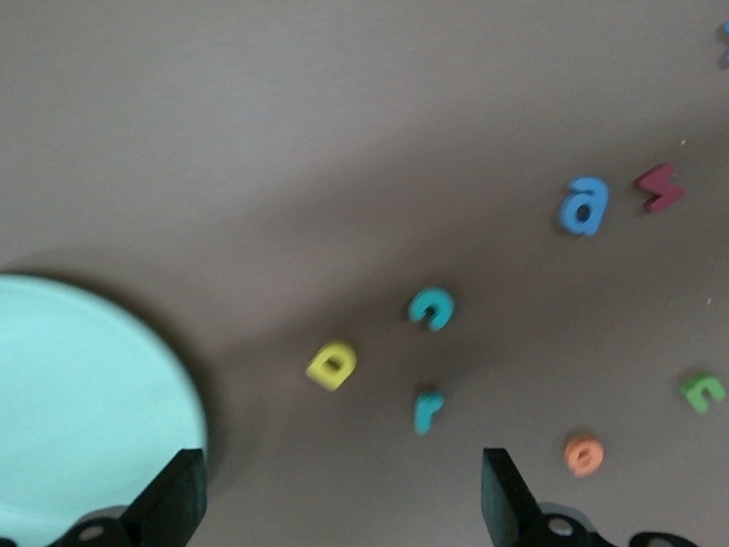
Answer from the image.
farther from viewpoint the surface at (207,220) vs the surface at (222,522)	surface at (222,522)
measured distance the surface at (659,494) to the surface at (207,220) (millimetres)	382
the surface at (274,263) camera depth (millimetres)	280
the surface at (377,161) ↔ the surface at (586,276) distance (millimetres)	153
the surface at (452,476) z distance from camera (millimetres)	331
